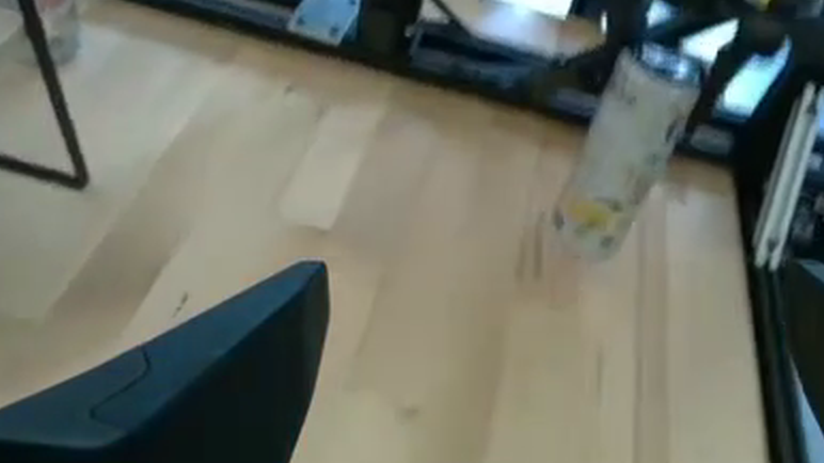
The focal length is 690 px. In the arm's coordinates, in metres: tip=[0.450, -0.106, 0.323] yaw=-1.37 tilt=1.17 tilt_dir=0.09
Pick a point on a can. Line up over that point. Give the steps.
Can: at (652, 94)
Where the gripper would land: below the image
Gap right in the image ≈ 0.133 m
Gap up in the image ≈ 0.275 m
Image right, in the arm's axes = (cos(yaw), sin(yaw)) = (cos(-1.37), sin(-1.37)) = (0.199, -0.980)
Image up, in the arm's axes = (-sin(yaw), cos(yaw)) = (0.980, 0.199)
Move = gap right × image right + gap up × image up = 0.133 × (0.199, -0.980) + 0.275 × (0.980, 0.199) = (0.296, -0.076) m
Goal = tip + move = (0.450, -0.106) + (0.296, -0.076) = (0.746, -0.182) m
Distance to move = √(0.296² + (-0.076)²) = 0.306 m
Lined up to begin with (within 0.02 m)? 0.306 ≥ 0.02, so no
